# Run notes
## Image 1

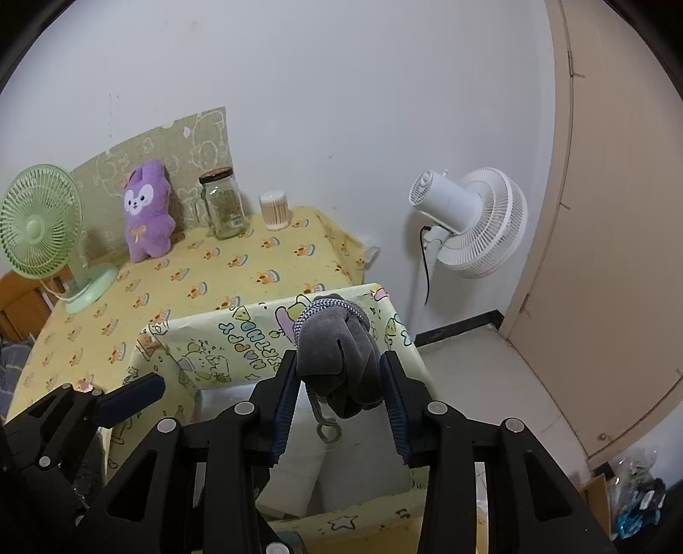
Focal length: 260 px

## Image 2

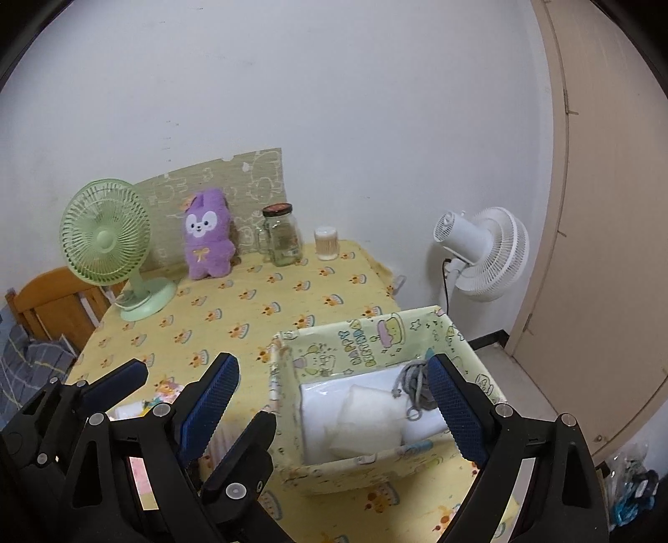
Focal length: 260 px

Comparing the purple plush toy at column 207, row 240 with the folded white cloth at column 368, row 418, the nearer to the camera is the folded white cloth.
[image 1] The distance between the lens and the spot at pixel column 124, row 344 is 11.1 inches.
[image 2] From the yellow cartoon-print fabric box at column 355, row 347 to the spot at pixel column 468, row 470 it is 7.7 inches.
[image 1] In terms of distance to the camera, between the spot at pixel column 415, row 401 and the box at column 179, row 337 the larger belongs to the box at column 179, row 337.
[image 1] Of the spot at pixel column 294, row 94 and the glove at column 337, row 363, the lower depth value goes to the glove at column 337, row 363.
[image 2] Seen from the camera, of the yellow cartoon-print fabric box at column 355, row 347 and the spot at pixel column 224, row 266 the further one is the spot at pixel column 224, row 266.
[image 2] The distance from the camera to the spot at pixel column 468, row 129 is 24.2 inches.
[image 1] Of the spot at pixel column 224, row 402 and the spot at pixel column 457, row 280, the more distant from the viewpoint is the spot at pixel column 457, row 280.
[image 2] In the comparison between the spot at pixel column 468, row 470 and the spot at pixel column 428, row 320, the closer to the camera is the spot at pixel column 468, row 470.
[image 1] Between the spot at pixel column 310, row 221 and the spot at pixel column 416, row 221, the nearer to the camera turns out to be the spot at pixel column 310, row 221.
